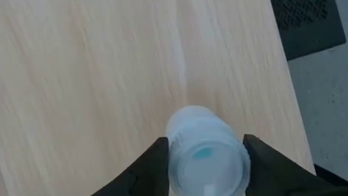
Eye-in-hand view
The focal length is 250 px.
Of the point at [252, 62] and the pale translucent medicine bottle at [208, 159], which one is farther from the camera? Return JSON.
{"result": "point at [252, 62]"}
Using depth, how far is the pale translucent medicine bottle at [208, 159] from the point at [65, 166]? Use inches. Return JSON.
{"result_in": 4}
Distance of the point at [148, 10] relative to the point at [306, 14]? Use inches. Return JSON.
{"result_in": 23}
What depth would a depth sensor at the camera report for the point at [65, 166]? Use inches. Return JSON.
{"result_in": 6}
